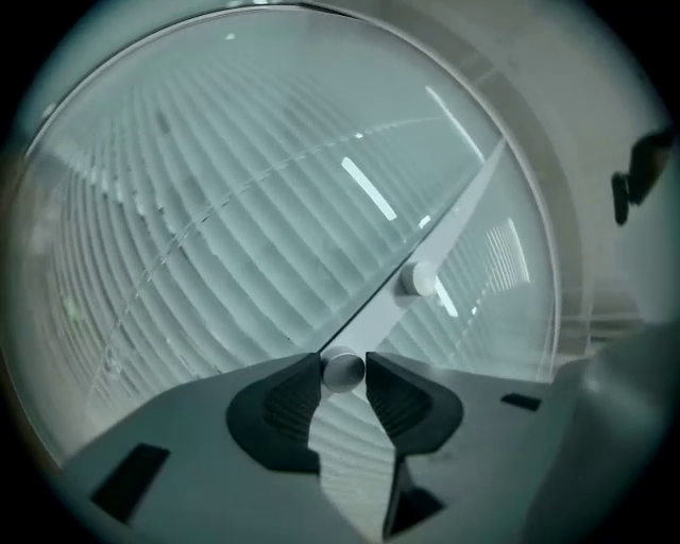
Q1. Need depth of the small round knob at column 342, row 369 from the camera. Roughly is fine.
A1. about 10 cm

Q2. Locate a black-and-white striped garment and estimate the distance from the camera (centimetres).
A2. I can't spot any black-and-white striped garment.

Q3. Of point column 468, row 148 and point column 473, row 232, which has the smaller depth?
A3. point column 473, row 232

